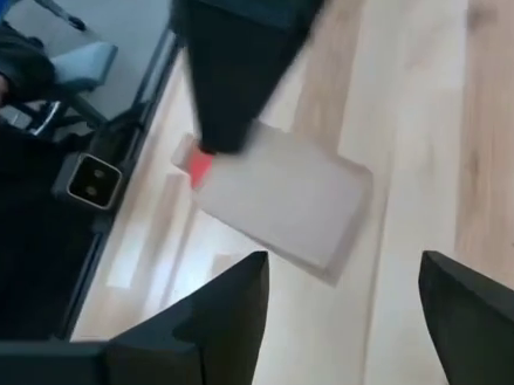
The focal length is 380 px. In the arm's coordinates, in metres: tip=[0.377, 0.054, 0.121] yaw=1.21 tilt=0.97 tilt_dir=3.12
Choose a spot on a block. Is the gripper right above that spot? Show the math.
Block: at (282, 207)
Going straight down, the gripper lands at: (347, 268)
Offset right in the picture ≈ -0.006 m
Offset up in the picture ≈ 0.008 m
Picture right, in the arm's axes = (cos(yaw), sin(yaw)) = (cos(1.21), sin(1.21)) = (0.353, 0.936)
Picture up, in the arm's axes = (-sin(yaw), cos(yaw)) = (-0.936, 0.353)
Move = offset right * picture right + offset up * picture up = -0.006 * (0.353, 0.936) + 0.008 * (-0.936, 0.353) = (-0.010, -0.003) m
Target = tip + move = (0.377, 0.054) + (-0.010, -0.003) = (0.367, 0.051) m
Length of the move = sqrt((-0.010)^2 + (-0.003)^2) = 0.010 m
Lined up (within 0.02 m)? 0.010 < 0.02, so yes
